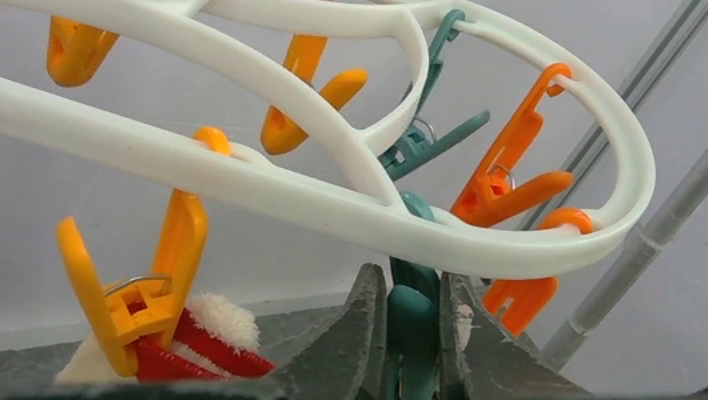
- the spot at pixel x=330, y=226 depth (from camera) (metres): 0.13
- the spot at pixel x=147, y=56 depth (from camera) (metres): 0.46
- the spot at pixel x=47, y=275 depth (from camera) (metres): 0.56
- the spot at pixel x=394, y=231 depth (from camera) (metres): 0.13
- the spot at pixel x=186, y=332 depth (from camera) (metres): 0.15
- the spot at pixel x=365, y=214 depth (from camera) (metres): 0.13
